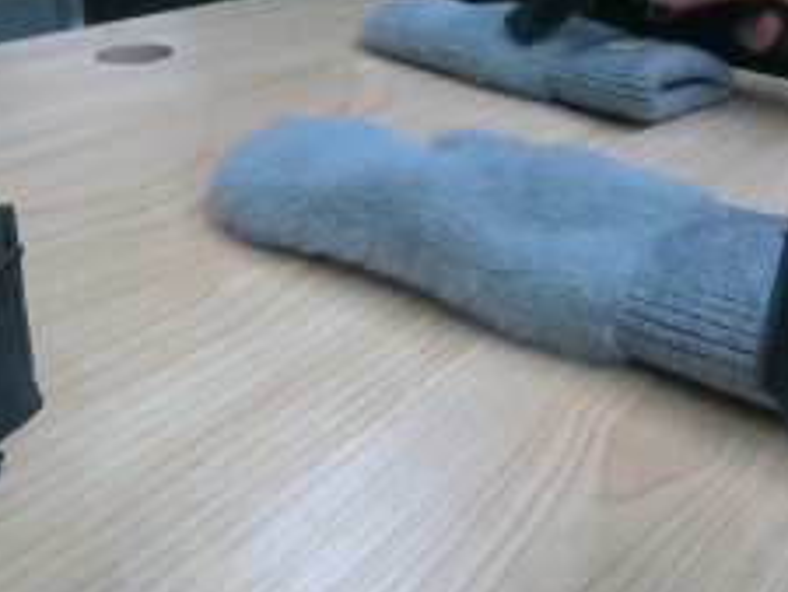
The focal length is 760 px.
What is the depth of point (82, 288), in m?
0.242
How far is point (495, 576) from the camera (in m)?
0.149
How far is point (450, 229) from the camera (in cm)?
22.3
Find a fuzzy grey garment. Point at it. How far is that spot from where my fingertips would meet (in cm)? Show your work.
Where the fingertips would meet: at (391, 257), depth ≈ 11.2 cm
Fuzzy grey garment: at (607, 71), depth ≈ 37.5 cm
Ahead = object depth - fingertip depth = 37.5 - 11.2 = 26.3 cm
Right of the fingertips ≈ 13.3 cm
Down from the fingertips ≈ -7.6 cm
Distance = √(ahead² + right² + down²) = √(26.3² + 13.3² + (-7.6)²) = 30.4 cm
